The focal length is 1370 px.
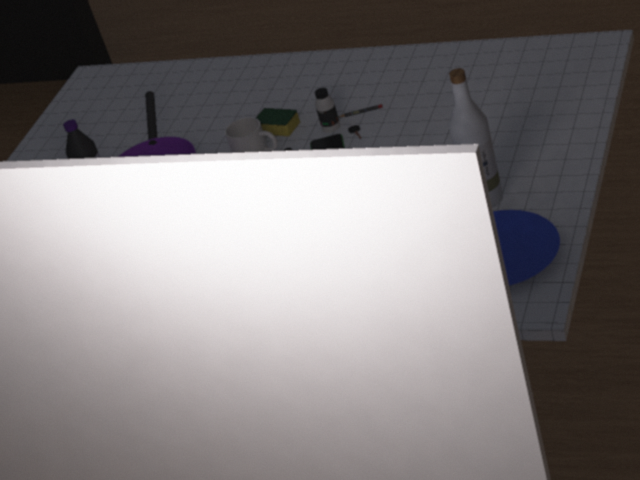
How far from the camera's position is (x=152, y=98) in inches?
123.84

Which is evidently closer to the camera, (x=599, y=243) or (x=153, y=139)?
(x=153, y=139)

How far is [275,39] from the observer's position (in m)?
5.217

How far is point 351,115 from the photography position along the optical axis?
313.5 centimetres

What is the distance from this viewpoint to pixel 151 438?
8.054 ft

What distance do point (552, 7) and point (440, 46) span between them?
173.1 cm

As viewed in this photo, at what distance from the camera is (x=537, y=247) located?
2.589 m

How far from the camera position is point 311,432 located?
2315mm

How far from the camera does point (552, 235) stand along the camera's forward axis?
8.508 feet

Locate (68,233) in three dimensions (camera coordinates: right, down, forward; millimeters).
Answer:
(-399, -10, 2172)

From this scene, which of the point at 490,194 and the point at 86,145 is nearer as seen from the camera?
the point at 490,194

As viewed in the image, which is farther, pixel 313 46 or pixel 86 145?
pixel 313 46

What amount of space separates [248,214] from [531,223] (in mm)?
797

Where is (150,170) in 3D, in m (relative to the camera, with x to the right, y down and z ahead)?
(-0.252, -0.103, 2.032)

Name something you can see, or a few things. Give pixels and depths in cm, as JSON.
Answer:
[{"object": "sponge", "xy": [279, 121], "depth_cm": 312.4}]

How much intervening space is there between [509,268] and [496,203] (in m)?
0.209

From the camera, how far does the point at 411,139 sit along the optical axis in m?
2.998

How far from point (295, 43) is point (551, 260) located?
2.781 metres
